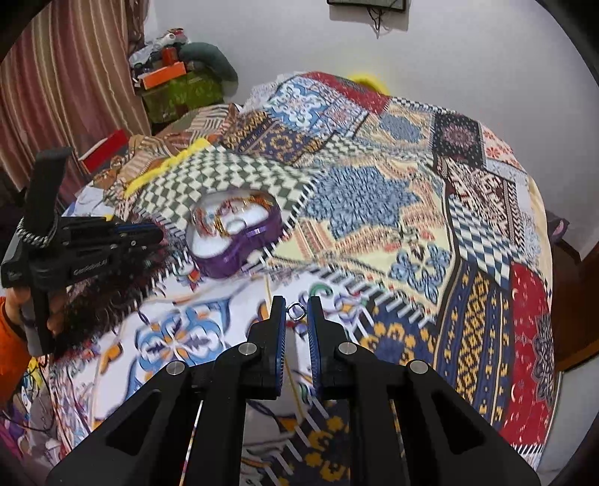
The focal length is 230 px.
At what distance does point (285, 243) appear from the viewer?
0.759 ft

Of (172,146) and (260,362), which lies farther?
(172,146)

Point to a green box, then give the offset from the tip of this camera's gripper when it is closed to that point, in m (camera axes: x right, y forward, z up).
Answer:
(180, 93), offset (-0.703, 0.967, 1.005)

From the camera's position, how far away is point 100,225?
0.179 metres

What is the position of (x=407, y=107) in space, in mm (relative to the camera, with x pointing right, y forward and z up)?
(343, 529, 413)

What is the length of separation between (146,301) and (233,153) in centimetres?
29.4

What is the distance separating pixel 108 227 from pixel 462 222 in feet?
1.313

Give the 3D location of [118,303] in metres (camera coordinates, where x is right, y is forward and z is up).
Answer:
(-0.182, 0.188, -0.059)

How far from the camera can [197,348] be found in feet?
0.443

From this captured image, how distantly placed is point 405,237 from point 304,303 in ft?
0.347

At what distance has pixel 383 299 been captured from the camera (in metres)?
0.153

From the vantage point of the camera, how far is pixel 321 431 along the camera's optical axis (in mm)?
97

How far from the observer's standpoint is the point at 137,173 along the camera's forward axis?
644mm

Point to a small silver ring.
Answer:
[296, 311]

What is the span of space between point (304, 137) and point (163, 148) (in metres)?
0.676

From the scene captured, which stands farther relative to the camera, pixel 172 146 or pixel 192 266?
pixel 172 146

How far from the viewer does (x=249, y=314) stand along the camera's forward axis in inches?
5.98

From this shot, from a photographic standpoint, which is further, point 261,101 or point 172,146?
point 172,146

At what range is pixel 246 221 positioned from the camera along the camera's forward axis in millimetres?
228
